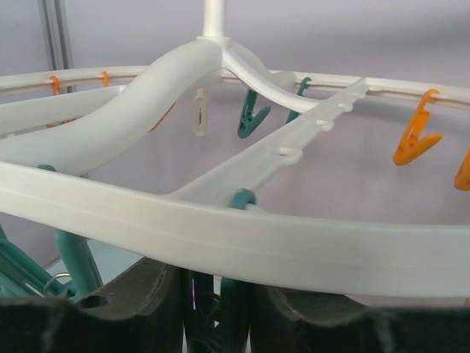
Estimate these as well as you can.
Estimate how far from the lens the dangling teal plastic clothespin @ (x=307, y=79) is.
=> 33.0 centimetres
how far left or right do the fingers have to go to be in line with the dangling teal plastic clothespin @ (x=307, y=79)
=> 7.9 centimetres to the right
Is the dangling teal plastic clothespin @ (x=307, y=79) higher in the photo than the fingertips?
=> yes
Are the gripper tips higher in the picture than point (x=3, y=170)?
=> no
